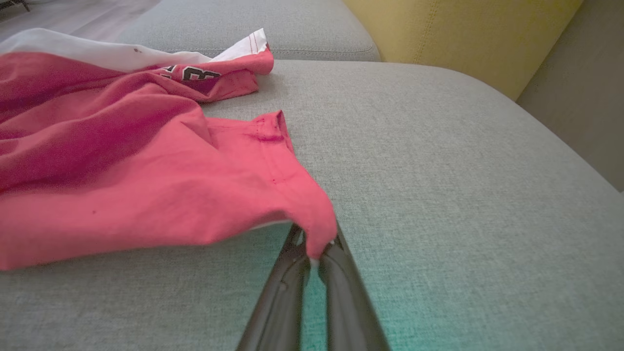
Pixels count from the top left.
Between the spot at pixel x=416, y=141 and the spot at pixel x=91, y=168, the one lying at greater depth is the spot at pixel x=416, y=141.
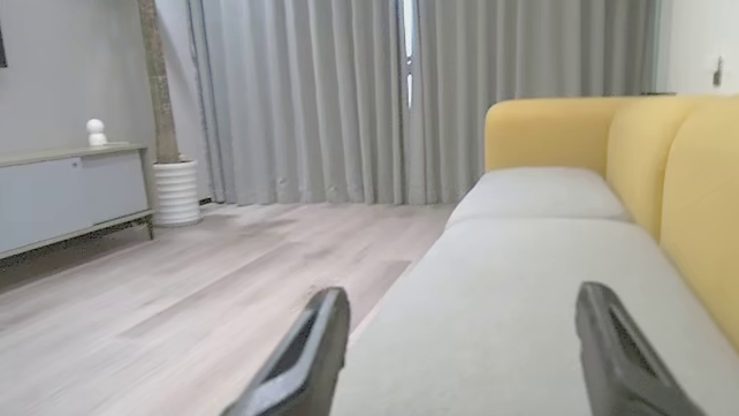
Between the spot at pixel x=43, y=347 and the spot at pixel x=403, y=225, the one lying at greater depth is the spot at pixel x=403, y=225.
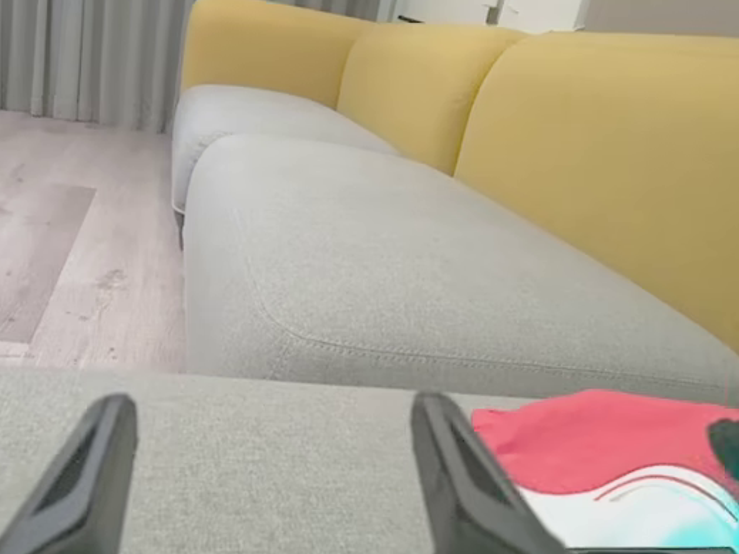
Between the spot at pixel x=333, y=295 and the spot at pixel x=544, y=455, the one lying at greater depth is the spot at pixel x=333, y=295.
